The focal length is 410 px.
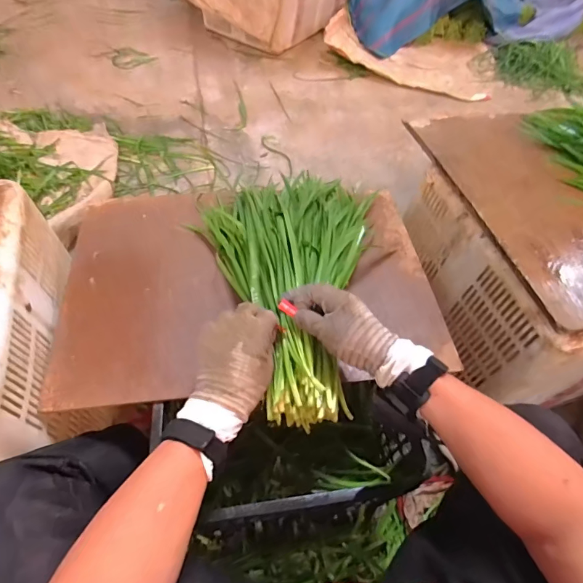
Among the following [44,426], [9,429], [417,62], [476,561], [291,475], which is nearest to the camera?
[476,561]

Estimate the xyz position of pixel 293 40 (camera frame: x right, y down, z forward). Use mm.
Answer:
(6, -1028, 1669)

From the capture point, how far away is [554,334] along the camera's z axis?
533 millimetres

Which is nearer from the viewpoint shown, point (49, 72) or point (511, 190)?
point (511, 190)

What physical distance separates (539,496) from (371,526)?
1.411 ft

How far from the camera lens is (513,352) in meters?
0.604

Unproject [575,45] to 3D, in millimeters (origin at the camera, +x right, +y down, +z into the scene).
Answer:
(1410, -1221, 2016)

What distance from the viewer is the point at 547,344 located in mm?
546

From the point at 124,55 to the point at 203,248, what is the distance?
1364 mm

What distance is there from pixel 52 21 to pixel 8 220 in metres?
1.718

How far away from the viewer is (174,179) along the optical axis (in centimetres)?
117.1

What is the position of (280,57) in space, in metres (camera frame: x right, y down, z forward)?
(-0.046, -0.953, 1.657)

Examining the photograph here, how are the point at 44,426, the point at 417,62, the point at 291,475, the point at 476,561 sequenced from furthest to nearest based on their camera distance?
the point at 417,62, the point at 291,475, the point at 44,426, the point at 476,561

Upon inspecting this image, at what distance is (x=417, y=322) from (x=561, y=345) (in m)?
0.183

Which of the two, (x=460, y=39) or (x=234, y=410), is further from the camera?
(x=460, y=39)

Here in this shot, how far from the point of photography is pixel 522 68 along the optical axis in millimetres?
1733

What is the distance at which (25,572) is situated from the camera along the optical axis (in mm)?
334

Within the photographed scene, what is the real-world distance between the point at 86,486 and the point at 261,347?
8.82 inches

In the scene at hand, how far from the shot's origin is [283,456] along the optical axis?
2.084ft

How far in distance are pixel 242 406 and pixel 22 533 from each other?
8.21 inches

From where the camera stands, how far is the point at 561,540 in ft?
1.026

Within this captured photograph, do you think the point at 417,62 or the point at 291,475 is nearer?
the point at 291,475

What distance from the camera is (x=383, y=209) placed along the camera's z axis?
0.743 metres
